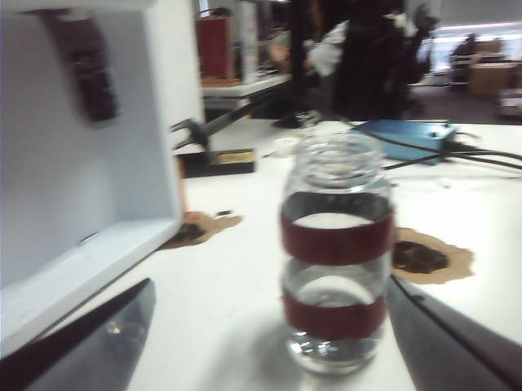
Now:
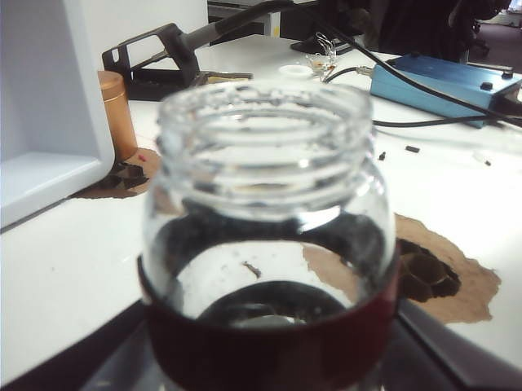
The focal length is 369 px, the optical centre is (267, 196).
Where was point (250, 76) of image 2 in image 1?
[253, 150]
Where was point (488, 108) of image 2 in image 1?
[439, 149]
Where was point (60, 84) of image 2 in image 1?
[152, 167]
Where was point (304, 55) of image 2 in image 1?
[287, 130]
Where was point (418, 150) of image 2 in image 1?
[398, 185]
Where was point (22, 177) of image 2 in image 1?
[121, 238]
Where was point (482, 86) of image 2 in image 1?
[429, 135]
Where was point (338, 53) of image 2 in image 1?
[312, 125]
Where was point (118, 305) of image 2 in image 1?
[225, 309]
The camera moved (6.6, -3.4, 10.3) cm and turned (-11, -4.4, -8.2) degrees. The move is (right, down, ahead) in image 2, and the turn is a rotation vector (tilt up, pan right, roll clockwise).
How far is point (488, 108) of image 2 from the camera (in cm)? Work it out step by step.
Match in image 1: (439, 149)
Lens distortion: small
Without the rotation = (439, 149) rotated by (11, 4.4, 8.2) degrees = (493, 101)
Disparity in y = 101 - 108 = -7 px, too small to triangulate
Depth by eye ~ 38.4 cm
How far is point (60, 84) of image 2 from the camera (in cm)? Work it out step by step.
Match in image 1: (152, 167)
Lens distortion: small
Without the rotation = (152, 167) rotated by (11, 4.4, 8.2) degrees = (189, 81)
Disparity in x = 189 - 60 = 129 px
Pixels from centre = 189 - 267 = -78 px
Depth = (focal length * move right - pixels from centre * move ahead) / disparity = (369 * 6.6 - (-78) * 10.3) / 129 = (2435.4 - (-803.4)) / 129 = 3238.8 / 129 = 25.1 cm
